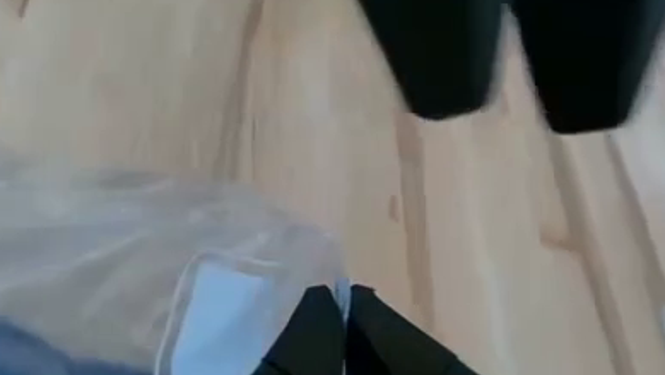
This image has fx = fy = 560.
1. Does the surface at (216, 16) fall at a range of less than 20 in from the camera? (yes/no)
Yes
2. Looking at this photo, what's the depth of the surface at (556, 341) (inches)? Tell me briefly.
11.8 in.
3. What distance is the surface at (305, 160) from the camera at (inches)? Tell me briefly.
12.2 in.
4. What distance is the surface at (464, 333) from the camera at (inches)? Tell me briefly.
Depth: 11.2 in.
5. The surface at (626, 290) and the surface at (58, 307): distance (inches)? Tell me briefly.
Around 12.2 in.
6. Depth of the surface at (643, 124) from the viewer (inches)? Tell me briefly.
Roughly 17.3 in.
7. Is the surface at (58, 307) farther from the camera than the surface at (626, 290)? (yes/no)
No
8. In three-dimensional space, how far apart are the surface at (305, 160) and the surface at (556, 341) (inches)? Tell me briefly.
Looks like 6.5 in.
